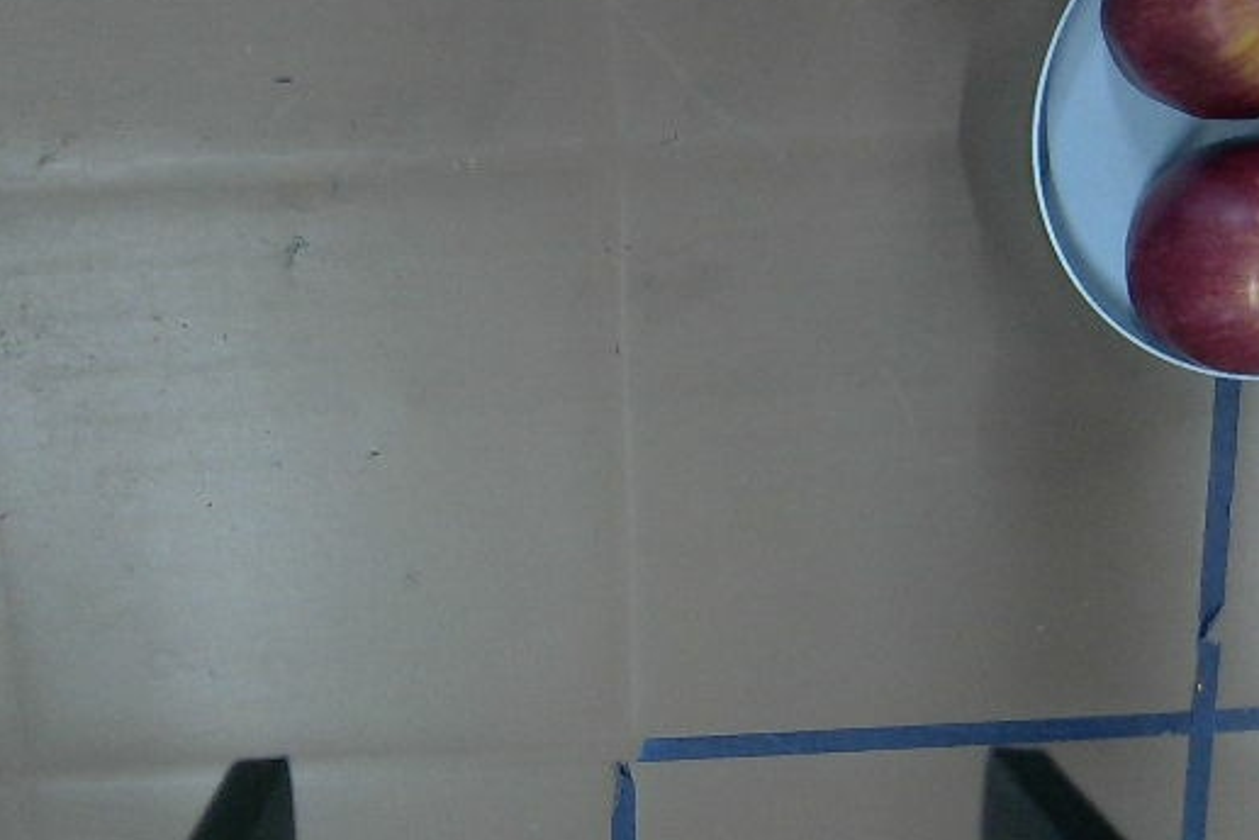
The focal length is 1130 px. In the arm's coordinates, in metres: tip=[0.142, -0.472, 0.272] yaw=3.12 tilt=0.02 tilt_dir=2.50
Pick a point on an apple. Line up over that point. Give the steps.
Apple: pixel (1211, 6)
Where the gripper would land: (571, 444)
Offset right in the picture: about 0.191 m
Offset up in the picture: about 0.142 m
Picture right, in the arm's axes = (cos(yaw), sin(yaw)) = (cos(3.12), sin(3.12)) = (-1.000, 0.022)
Picture up, in the arm's axes = (-sin(yaw), cos(yaw)) = (-0.022, -1.000)
Move = offset right * picture right + offset up * picture up = 0.191 * (-1.000, 0.022) + 0.142 * (-0.022, -1.000) = (-0.194, -0.138) m
Target = tip + move = (0.142, -0.472) + (-0.194, -0.138) = (-0.052, -0.610) m
Distance to move = sqrt((-0.194)^2 + (-0.138)^2) = 0.238 m
Lined up before the move (within 0.02 m)? 0.238 >= 0.02, so no
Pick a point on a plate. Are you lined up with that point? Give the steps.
Plate: pixel (1104, 140)
Where the gripper would land: (571, 444)
Offset right in the picture: about 0.193 m
Offset up in the picture: about 0.108 m
Picture right, in the arm's axes = (cos(yaw), sin(yaw)) = (cos(3.12), sin(3.12)) = (-1.000, 0.022)
Picture up, in the arm's axes = (-sin(yaw), cos(yaw)) = (-0.022, -1.000)
Move = offset right * picture right + offset up * picture up = 0.193 * (-1.000, 0.022) + 0.108 * (-0.022, -1.000) = (-0.195, -0.104) m
Target = tip + move = (0.142, -0.472) + (-0.195, -0.104) = (-0.053, -0.576) m
Distance to move = sqrt((-0.195)^2 + (-0.104)^2) = 0.221 m
Lined up (within 0.02 m)? 0.221 >= 0.02, so no
